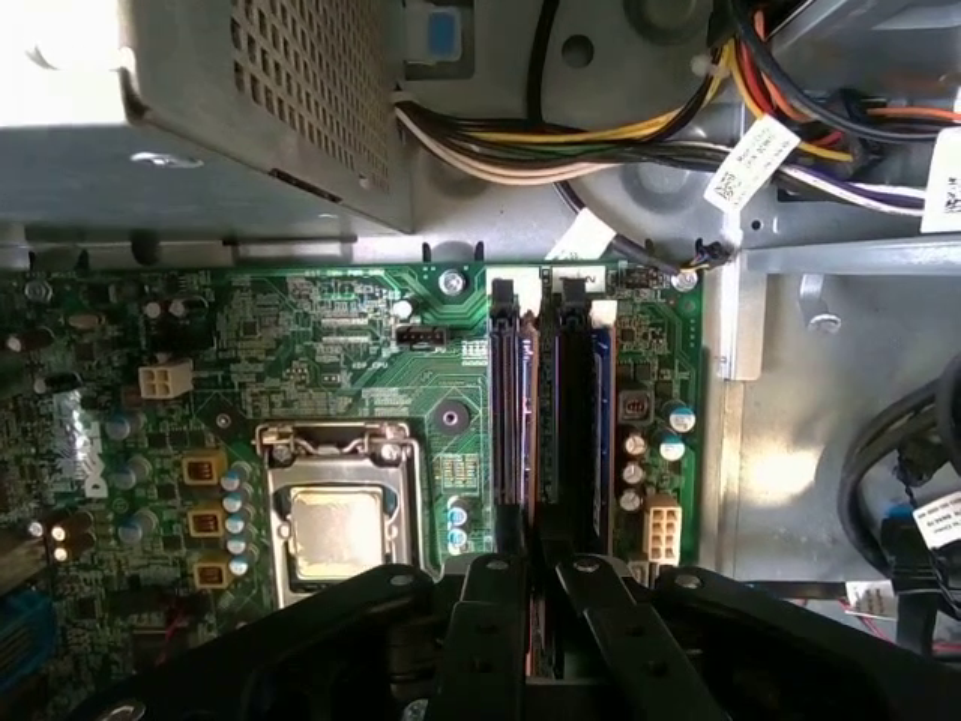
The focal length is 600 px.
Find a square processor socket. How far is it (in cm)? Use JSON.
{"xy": [338, 539], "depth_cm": 19.6}
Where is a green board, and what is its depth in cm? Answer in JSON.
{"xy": [286, 344], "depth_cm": 19.0}
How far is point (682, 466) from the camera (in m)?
0.194
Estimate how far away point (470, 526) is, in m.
0.198
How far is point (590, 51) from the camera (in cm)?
18.3
